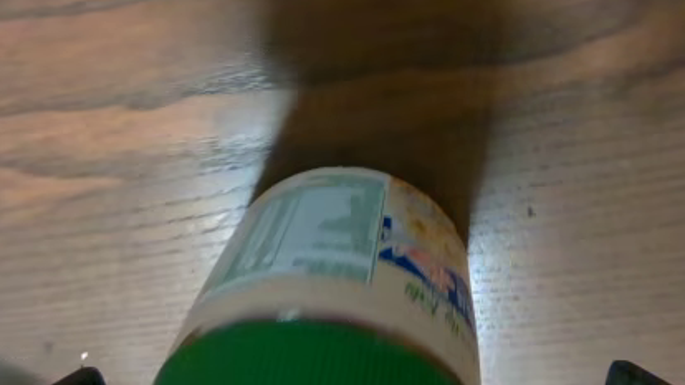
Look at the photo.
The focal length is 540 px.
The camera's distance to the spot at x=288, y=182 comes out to 13.7 centimeters.
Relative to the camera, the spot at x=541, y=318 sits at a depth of 16.0 centimeters.
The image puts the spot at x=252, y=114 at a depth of 14.1 centimeters.
